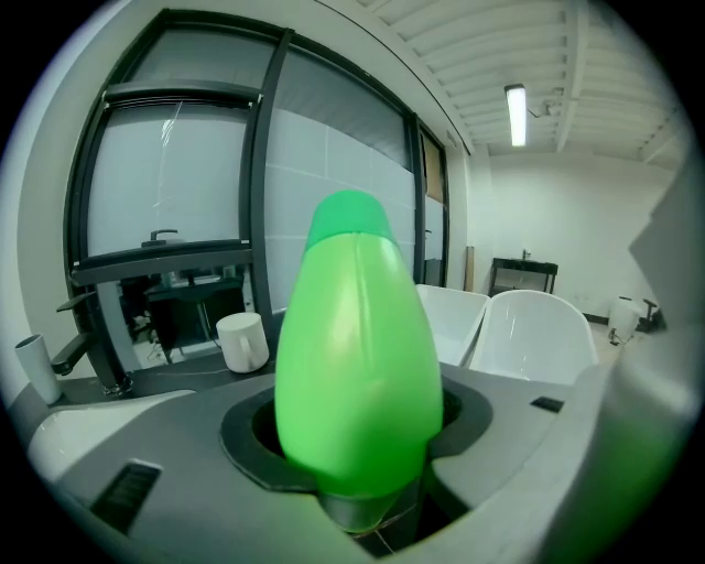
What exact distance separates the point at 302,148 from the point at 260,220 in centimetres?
54.2

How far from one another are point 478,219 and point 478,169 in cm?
92.8

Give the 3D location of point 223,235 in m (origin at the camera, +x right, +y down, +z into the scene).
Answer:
(-0.605, -0.202, 0.639)

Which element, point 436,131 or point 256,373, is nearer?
point 256,373

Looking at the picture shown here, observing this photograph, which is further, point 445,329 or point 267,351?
point 445,329

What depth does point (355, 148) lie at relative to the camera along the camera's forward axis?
1.066 metres

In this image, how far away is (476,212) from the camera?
7.883ft

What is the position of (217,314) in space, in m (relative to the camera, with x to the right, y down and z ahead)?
(-0.668, 0.175, 0.670)

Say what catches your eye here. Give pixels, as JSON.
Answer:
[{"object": "bottle", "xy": [358, 354]}]

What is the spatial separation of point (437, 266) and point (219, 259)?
8.107 feet

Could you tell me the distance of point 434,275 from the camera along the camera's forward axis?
88.71 inches

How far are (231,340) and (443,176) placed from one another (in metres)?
2.956

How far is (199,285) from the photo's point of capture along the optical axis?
23.72 inches

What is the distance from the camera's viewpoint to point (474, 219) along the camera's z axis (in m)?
2.348

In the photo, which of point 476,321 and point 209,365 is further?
point 476,321

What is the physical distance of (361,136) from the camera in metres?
1.091

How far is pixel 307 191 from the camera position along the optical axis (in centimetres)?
89.8

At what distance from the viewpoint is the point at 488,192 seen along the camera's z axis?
220.3cm
